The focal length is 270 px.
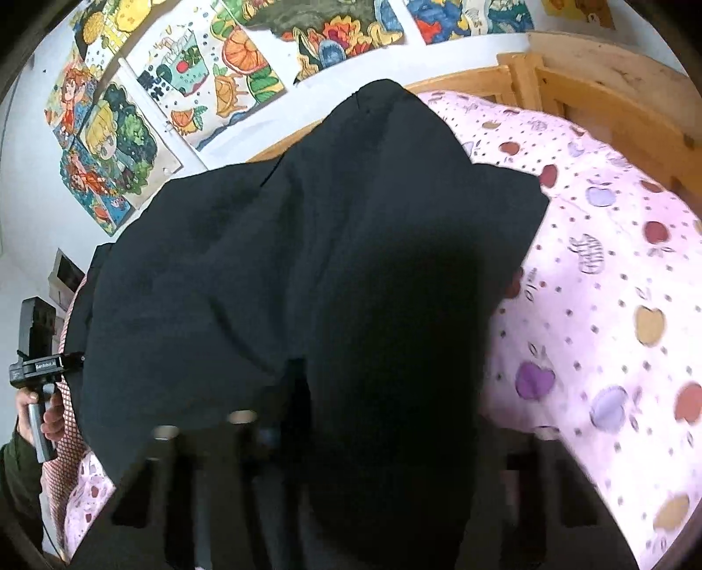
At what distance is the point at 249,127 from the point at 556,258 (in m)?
0.58

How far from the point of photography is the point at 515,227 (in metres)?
0.11

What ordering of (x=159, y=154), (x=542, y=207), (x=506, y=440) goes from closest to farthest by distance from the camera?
(x=506, y=440) → (x=542, y=207) → (x=159, y=154)

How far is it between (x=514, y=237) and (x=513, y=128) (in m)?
0.11

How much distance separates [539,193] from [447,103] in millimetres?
180

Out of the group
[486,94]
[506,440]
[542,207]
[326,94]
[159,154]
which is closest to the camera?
[506,440]

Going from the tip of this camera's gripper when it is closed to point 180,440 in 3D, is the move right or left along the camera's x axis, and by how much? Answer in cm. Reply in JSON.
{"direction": "left", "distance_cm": 5.5}

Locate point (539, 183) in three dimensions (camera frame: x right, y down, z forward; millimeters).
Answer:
(102, -62, 113)

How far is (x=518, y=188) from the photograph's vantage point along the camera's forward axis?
0.380ft

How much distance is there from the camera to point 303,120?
17.88 inches

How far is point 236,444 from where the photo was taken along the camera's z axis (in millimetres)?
66

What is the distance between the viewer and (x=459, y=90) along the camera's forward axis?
0.34 m

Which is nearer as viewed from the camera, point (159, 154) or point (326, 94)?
point (326, 94)

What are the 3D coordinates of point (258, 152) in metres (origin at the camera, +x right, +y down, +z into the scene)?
(-0.205, -0.311, 0.504)

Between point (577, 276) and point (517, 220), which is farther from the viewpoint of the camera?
point (517, 220)

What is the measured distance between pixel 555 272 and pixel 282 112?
54.8 cm

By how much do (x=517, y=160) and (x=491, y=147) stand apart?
0.02 m

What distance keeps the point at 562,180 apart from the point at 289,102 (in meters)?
0.51

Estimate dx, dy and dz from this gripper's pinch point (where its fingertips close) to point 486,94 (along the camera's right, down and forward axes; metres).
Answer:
(0.232, -0.389, 0.201)

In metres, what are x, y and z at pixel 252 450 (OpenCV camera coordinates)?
(-0.030, 0.045, 0.066)

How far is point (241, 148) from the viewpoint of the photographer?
0.49m

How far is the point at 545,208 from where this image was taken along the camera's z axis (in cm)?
10.5

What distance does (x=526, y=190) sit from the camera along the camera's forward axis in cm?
11.4

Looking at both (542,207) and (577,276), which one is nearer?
(577,276)

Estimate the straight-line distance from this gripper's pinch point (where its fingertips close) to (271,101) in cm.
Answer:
53.6

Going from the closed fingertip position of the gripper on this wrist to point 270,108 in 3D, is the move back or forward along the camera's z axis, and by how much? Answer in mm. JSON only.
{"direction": "forward", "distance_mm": 299}

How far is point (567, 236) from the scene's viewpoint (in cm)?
9.2
